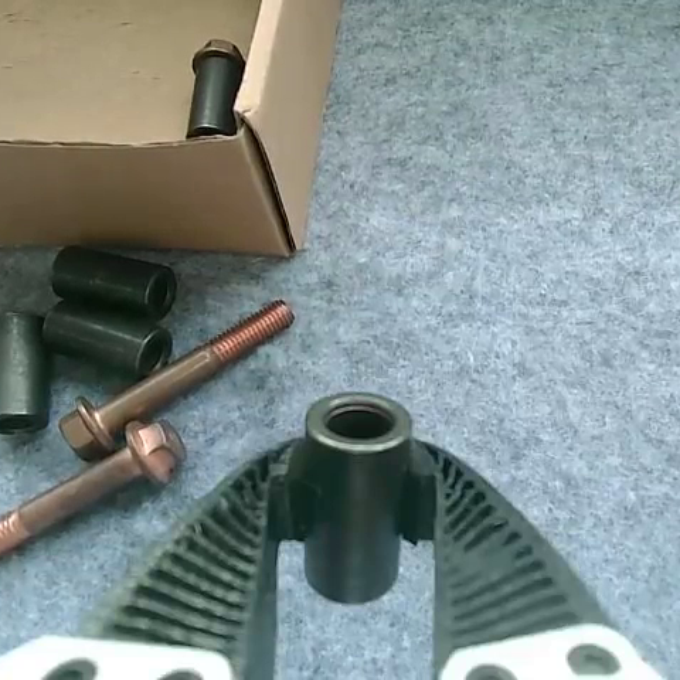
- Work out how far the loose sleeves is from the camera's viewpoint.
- The camera sees the loose sleeves at a depth of 0.202 metres.
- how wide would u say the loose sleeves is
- Measured across, the loose sleeves comes to 0.016 metres.
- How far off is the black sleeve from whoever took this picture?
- The black sleeve has a depth from the camera of 0.109 metres.
